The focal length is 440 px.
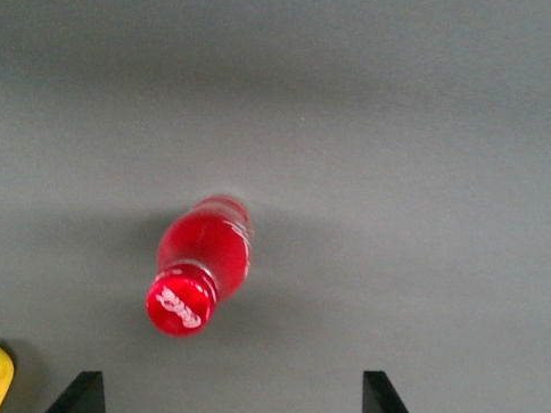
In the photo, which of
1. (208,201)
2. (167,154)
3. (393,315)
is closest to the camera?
(208,201)

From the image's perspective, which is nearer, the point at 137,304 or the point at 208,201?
the point at 208,201

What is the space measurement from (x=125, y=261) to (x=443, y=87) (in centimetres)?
28.4

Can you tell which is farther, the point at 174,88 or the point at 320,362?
the point at 320,362

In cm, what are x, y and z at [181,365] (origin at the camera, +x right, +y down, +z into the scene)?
(-7.9, 13.4, 35.9)

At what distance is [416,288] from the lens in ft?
1.19

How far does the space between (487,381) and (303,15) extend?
33.7 centimetres

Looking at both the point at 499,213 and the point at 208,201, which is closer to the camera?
the point at 208,201

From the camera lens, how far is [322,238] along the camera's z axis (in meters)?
0.35

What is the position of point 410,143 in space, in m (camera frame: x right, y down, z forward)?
(0.105, -0.048, 0.349)

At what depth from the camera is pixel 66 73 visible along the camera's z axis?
0.33 meters

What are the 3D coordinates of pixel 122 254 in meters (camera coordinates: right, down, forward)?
(-0.124, 0.039, 0.347)

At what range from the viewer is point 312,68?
339 mm

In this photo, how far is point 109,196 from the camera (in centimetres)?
34.2

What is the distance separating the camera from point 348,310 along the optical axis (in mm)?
361

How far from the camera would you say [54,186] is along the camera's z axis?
0.34 m

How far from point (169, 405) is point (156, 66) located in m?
0.28

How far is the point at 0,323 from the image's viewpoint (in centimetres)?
34.7

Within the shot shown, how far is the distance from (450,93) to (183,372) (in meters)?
0.31

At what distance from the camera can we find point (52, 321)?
350mm

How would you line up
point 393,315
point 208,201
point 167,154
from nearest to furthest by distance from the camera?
1. point 208,201
2. point 167,154
3. point 393,315

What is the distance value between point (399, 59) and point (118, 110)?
0.712ft

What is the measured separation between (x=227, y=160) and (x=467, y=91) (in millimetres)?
192
